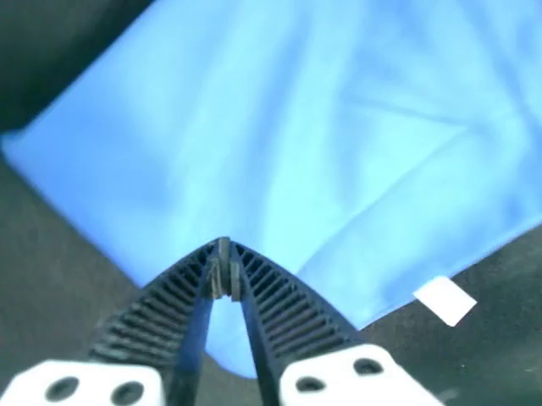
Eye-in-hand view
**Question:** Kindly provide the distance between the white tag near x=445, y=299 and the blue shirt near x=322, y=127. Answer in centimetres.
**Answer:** The distance is about 10.2 cm.

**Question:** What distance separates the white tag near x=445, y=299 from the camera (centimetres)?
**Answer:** Roughly 18.6 cm from the viewpoint.

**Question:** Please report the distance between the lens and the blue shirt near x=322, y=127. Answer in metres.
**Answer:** 0.181 m from the camera.

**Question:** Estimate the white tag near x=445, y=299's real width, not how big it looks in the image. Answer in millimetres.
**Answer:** Just about 24 mm.

